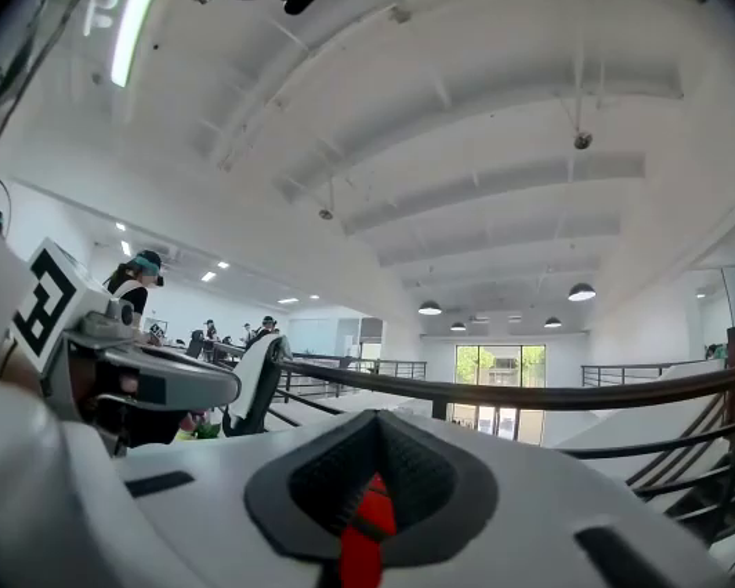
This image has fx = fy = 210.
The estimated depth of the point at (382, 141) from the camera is 242 centimetres.
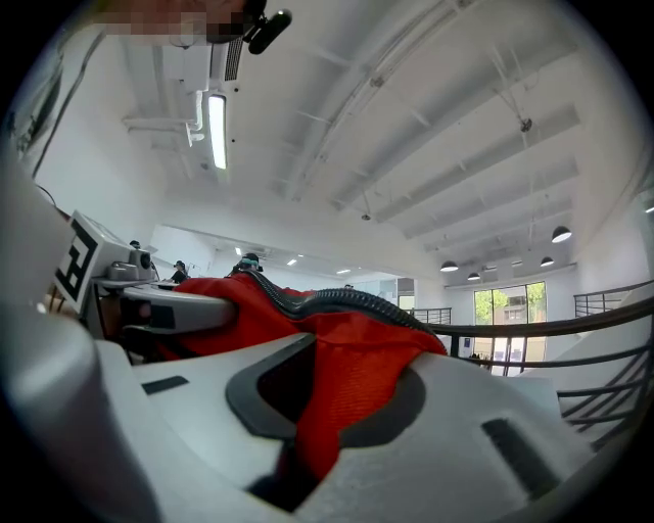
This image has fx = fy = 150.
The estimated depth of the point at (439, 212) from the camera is 402 centimetres.
